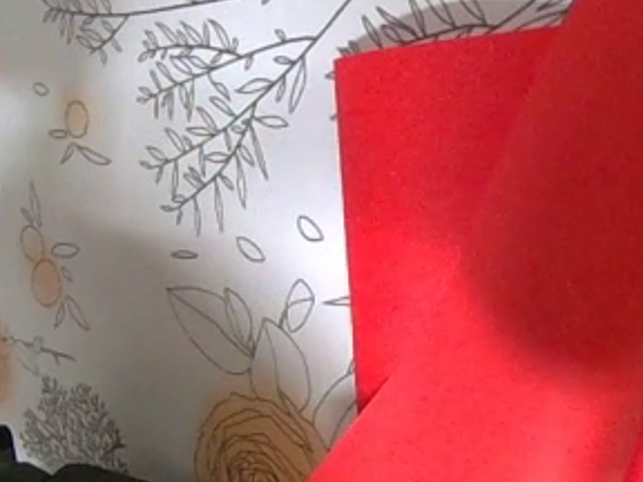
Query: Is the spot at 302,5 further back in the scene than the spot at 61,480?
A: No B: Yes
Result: A
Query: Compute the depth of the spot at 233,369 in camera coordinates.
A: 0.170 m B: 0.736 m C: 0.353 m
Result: A
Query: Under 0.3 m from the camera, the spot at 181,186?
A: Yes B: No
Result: A
